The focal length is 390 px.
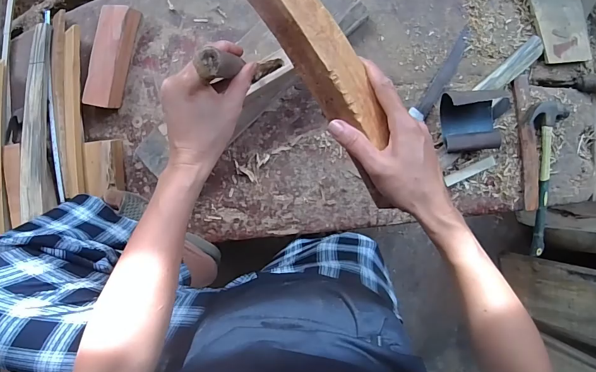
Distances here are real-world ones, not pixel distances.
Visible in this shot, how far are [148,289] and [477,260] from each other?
0.292 m

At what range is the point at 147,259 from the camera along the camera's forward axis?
31.0 centimetres

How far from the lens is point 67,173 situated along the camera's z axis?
0.609 metres

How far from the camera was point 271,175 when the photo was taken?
2.031 feet

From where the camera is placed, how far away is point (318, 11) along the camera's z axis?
1.100 ft

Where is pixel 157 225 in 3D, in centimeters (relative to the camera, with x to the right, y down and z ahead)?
(-12.1, 3.4, 32.1)

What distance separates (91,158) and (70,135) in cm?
6.2

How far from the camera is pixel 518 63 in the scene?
21.37 inches

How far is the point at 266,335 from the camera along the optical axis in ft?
1.043

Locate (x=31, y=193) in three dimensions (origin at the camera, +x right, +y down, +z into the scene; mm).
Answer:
(-481, 3, 588)

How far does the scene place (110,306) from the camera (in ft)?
0.943

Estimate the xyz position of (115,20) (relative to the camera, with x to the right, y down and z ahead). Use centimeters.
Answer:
(-28.6, -28.2, 54.8)

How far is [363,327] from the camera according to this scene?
35.8 cm

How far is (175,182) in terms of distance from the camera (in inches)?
13.10

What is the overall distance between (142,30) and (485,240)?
1196 millimetres

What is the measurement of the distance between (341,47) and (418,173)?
0.133m
